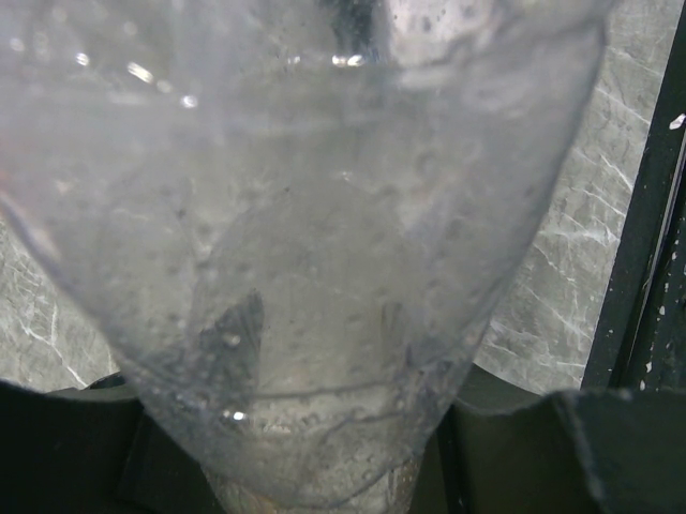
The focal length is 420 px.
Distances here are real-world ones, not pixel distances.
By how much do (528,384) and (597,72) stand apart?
0.24 meters

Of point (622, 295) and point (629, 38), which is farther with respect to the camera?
point (629, 38)

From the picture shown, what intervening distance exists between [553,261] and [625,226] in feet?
0.19

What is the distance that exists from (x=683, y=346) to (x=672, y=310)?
24mm

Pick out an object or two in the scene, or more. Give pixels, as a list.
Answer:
- clear bottle [322,268]

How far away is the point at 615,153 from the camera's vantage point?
300mm

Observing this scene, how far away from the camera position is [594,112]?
0.31 m

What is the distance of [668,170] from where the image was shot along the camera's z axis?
11.65 inches

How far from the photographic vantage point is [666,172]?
0.30m

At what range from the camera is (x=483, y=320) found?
28.8cm

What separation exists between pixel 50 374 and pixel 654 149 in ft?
1.53

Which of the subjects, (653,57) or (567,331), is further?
(653,57)

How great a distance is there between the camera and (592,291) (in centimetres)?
28.2

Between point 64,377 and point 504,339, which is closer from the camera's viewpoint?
point 504,339

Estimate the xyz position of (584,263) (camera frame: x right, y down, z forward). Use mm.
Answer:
(167, 3, 286)

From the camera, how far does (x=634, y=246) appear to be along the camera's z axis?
28.7 cm

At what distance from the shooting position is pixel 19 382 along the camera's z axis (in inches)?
11.97

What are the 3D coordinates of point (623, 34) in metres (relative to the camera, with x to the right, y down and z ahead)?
(0.216, -0.173, 0.318)
